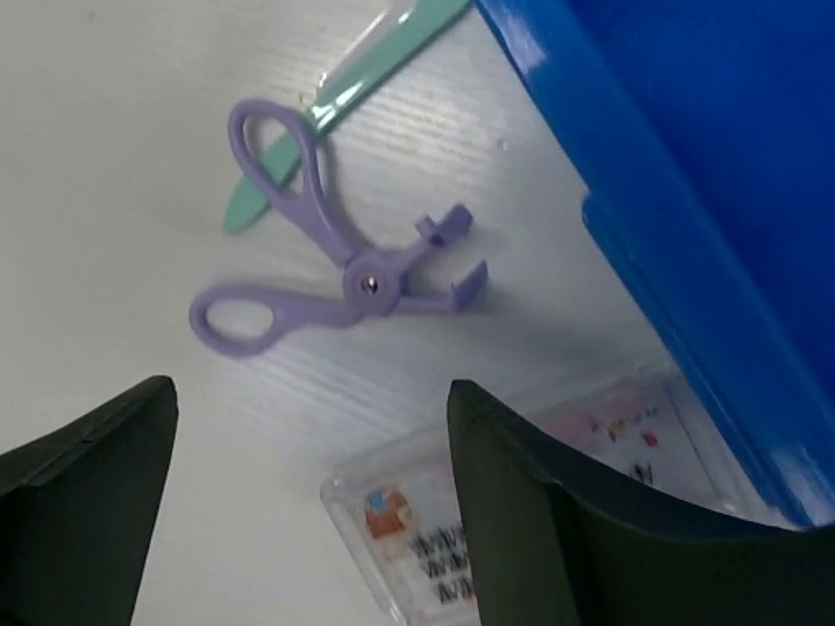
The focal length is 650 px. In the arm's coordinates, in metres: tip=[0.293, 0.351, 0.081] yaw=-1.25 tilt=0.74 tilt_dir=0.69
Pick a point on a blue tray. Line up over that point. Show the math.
Blue tray: pixel (675, 49)
Spot straight below the gripper: (378, 336)
Gap right in the image ≈ 0.079 m
Gap up in the image ≈ 0.082 m
Image right, in the arm's axes = (cos(yaw), sin(yaw)) = (cos(-1.25), sin(-1.25)) = (0.315, -0.949)
Image up, in the arm's axes = (-sin(yaw), cos(yaw)) = (0.949, 0.315)
Move = gap right × image right + gap up × image up = 0.079 × (0.315, -0.949) + 0.082 × (0.949, 0.315) = (0.103, -0.049) m
Goal = tip + move = (0.293, 0.351) + (0.103, -0.049) = (0.396, 0.302) m
Distance to move = √(0.103² + (-0.049)²) = 0.114 m
Lined up before the move (within 0.02 m)? 0.114 ≥ 0.02, so no
